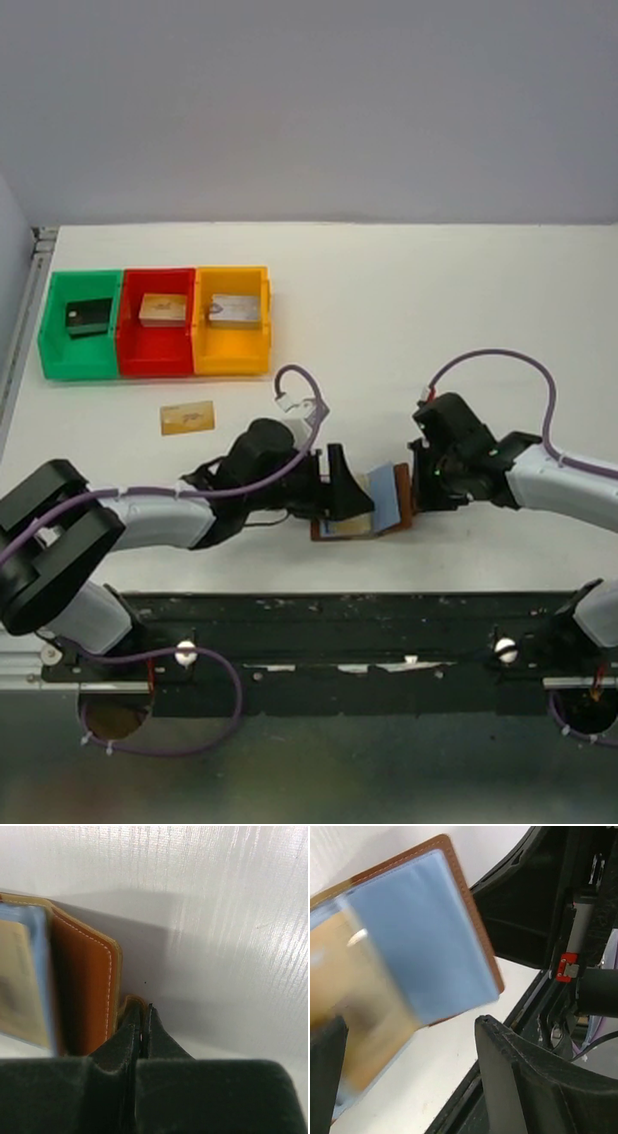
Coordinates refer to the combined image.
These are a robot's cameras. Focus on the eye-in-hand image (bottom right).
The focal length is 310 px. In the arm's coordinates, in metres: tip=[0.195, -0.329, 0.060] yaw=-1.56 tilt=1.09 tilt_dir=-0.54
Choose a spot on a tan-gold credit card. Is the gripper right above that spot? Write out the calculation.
Tan-gold credit card: at (329, 972)
Going straight down, the gripper lands at: (376, 1017)
Offset right in the picture ≈ -0.029 m
Offset up in the picture ≈ 0.024 m
Picture right, in the arm's axes = (cos(yaw), sin(yaw)) = (cos(-1.56), sin(-1.56)) = (0.011, -1.000)
Picture up, in the arm's axes = (-sin(yaw), cos(yaw)) = (1.000, 0.011)
Move = offset right × picture right + offset up × picture up = -0.029 × (0.011, -1.000) + 0.024 × (1.000, 0.011) = (0.024, 0.029) m
Target = tip + move = (0.195, -0.329) + (0.024, 0.029) = (0.219, -0.300) m
Length of the move = √(0.024² + 0.029²) = 0.038 m
Lined up (within 0.02 m)? 0.038 ≥ 0.02, so no
